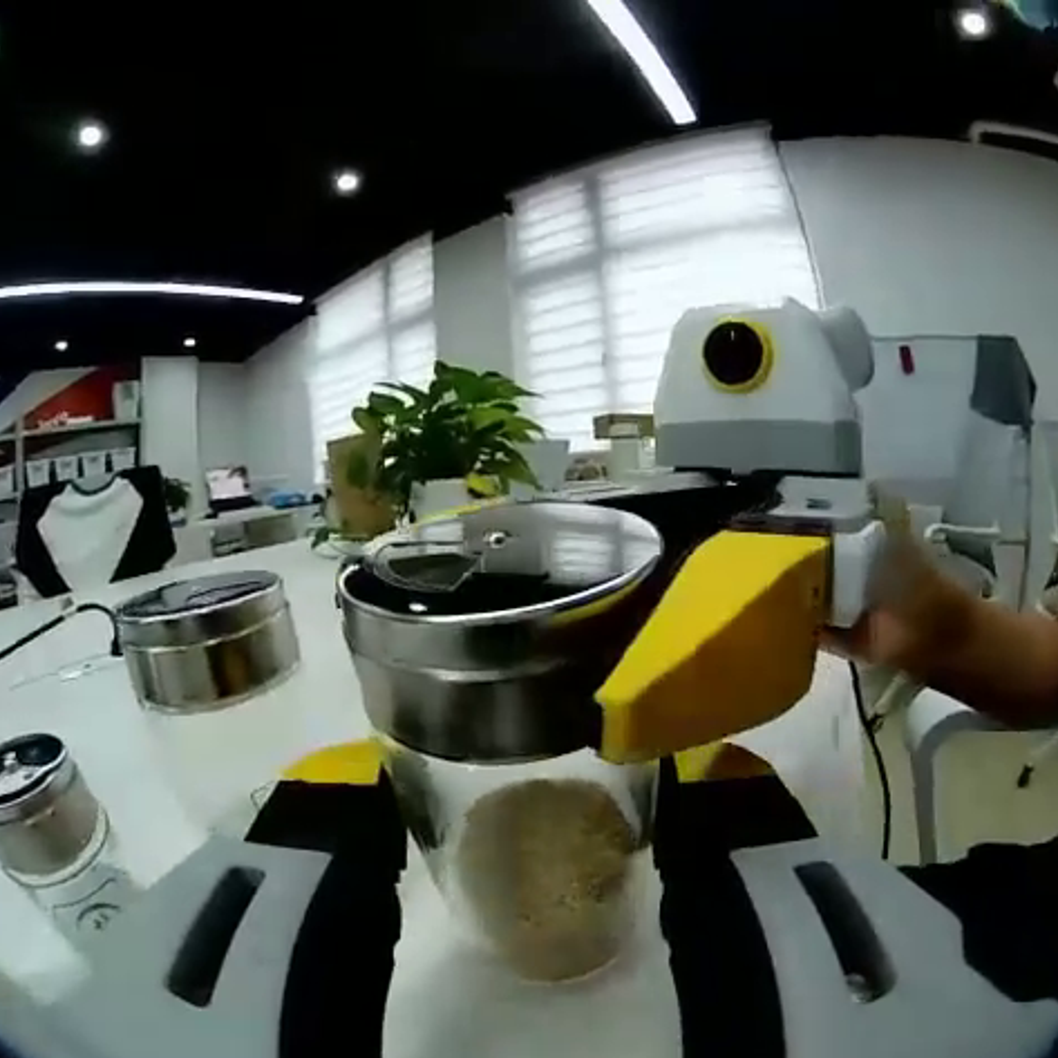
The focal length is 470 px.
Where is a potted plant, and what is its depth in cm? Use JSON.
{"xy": [450, 437], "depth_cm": 86.5}
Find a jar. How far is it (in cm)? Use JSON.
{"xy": [558, 833], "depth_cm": 7.4}
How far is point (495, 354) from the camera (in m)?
2.73
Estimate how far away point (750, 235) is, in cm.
182.2
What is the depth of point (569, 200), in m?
2.29
